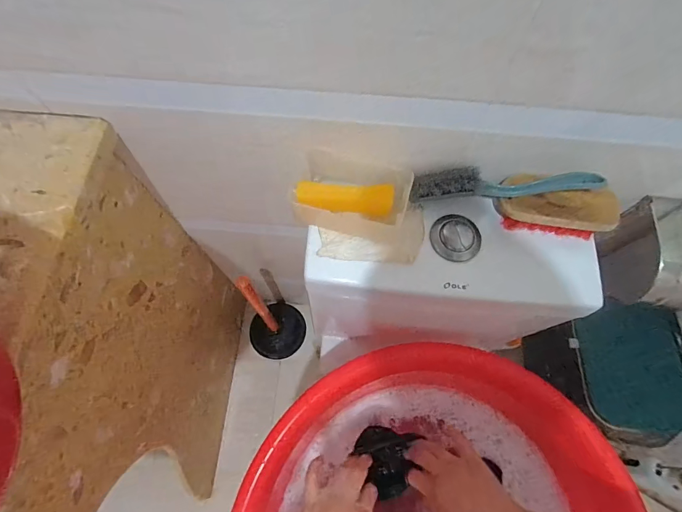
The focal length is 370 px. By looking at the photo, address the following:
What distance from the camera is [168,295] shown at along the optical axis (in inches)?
24.90

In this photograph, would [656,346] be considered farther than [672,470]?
No

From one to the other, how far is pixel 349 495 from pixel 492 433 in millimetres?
289

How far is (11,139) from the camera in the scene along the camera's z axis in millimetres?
396

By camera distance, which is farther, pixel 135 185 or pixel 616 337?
pixel 616 337

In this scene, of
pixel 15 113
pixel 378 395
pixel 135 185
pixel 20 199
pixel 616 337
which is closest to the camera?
pixel 20 199

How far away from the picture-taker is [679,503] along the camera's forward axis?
2.660 ft

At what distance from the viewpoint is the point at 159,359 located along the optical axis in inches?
24.24

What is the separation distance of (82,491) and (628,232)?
2.801 feet

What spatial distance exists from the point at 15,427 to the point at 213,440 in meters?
0.790

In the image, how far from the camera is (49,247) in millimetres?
350

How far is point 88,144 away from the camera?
0.391 m

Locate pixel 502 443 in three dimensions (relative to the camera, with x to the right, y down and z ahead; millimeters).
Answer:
(255, 297, 587)

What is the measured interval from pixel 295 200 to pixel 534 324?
0.327m

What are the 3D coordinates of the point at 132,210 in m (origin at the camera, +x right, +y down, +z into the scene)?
(-0.288, -0.063, 0.513)

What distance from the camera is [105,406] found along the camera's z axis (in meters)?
0.484

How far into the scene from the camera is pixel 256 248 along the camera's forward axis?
70.7cm

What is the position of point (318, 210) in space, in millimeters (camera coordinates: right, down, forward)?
(-25, -51, 410)

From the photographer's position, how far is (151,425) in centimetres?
61.1

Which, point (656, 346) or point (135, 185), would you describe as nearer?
point (135, 185)

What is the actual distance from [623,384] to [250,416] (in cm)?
89.5

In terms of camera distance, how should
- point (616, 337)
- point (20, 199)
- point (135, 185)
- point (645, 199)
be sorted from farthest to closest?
point (616, 337), point (135, 185), point (645, 199), point (20, 199)

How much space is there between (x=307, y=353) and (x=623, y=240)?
803mm
